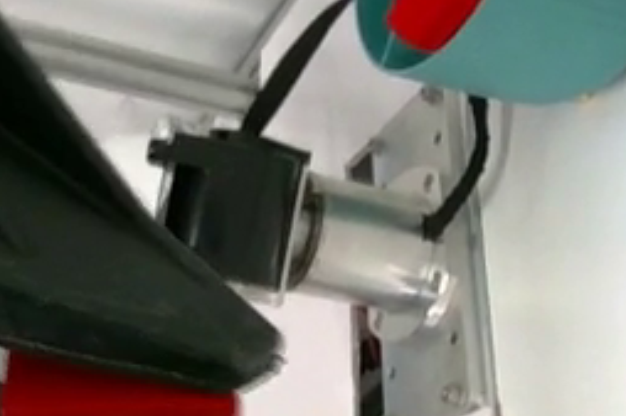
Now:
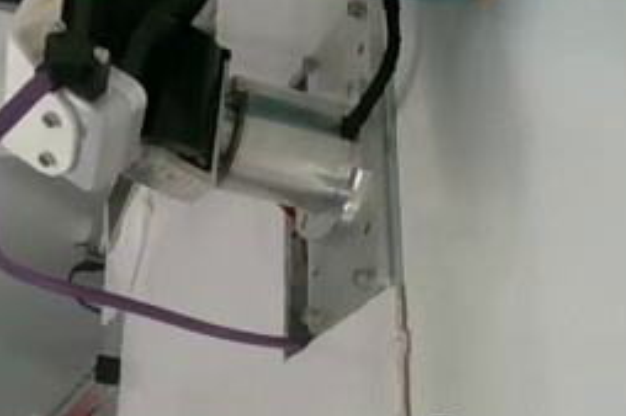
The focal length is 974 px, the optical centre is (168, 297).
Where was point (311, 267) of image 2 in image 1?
[387, 369]
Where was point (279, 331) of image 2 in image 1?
out of view
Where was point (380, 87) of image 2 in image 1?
[468, 187]
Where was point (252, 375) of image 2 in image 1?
out of view
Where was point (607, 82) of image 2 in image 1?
out of view
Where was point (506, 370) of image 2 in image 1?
out of view
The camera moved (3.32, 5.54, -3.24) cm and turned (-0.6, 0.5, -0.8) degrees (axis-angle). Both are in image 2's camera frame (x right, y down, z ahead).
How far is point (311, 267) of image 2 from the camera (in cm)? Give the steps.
Same point in image 1: (387, 369)
Lens distortion: small
Corrected for the turn = (387, 369) rotated by (0.6, -0.5, 0.8) degrees = (377, 362)
Disparity in y = 362 - 267 = 95 px
Pixels from centre = 362 - 297 = 65 px
Depth = (focal length * move down - pixels from centre * move ahead) / disparity = (974 * 5.54 - 65 * (-3.24)) / 95 = (5395.96 - (-210.6)) / 95 = 5606.56 / 95 = 59.0 cm
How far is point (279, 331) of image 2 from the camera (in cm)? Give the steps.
Same point in image 1: out of view, so can't triangulate
Depth by eye: about 62.8 cm
